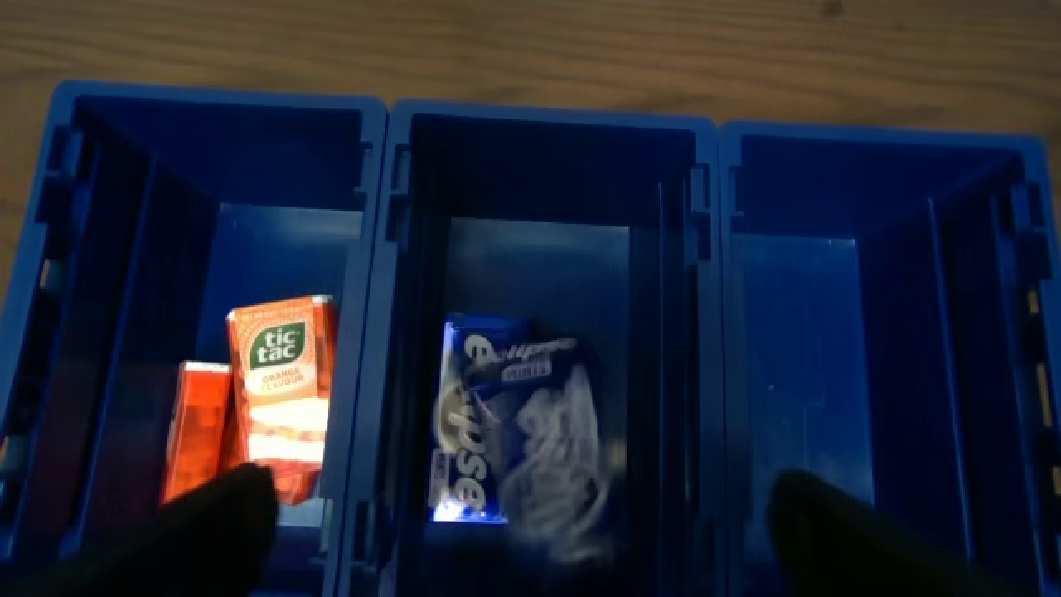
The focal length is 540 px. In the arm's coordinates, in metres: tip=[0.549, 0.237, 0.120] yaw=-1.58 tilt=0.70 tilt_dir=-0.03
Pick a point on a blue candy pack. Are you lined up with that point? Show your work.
Blue candy pack: at (499, 433)
Spot straight below the gripper: (525, 444)
Gap right in the image: about -0.009 m
Gap up in the image: about 0.004 m
Image right, in the arm's axes = (cos(yaw), sin(yaw)) = (cos(-1.58), sin(-1.58)) = (-0.009, -1.000)
Image up, in the arm's axes = (-sin(yaw), cos(yaw)) = (1.000, -0.009)
Move = gap right * image right + gap up * image up = -0.009 * (-0.009, -1.000) + 0.004 * (1.000, -0.009) = (0.004, 0.009) m
Target = tip + move = (0.549, 0.237) + (0.004, 0.009) = (0.553, 0.246) m
Distance to move = sqrt(0.004^2 + 0.009^2) = 0.010 m
Lined up (within 0.02 m)? 0.010 < 0.02, so yes
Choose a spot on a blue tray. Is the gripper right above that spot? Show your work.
Blue tray: at (385, 249)
Spot straight below the gripper: (525, 444)
Gap right in the image: about -0.041 m
Gap up in the image: about 0.055 m
Image right, in the arm's axes = (cos(yaw), sin(yaw)) = (cos(-1.58), sin(-1.58)) = (-0.009, -1.000)
Image up, in the arm's axes = (-sin(yaw), cos(yaw)) = (1.000, -0.009)
Move = gap right * image right + gap up * image up = -0.041 * (-0.009, -1.000) + 0.055 * (1.000, -0.009) = (0.055, 0.041) m
Target = tip + move = (0.549, 0.237) + (0.055, 0.041) = (0.604, 0.278) m
Distance to move = sqrt(0.055^2 + 0.041^2) = 0.069 m
Lined up (within 0.02 m)? 0.069 >= 0.02, so no
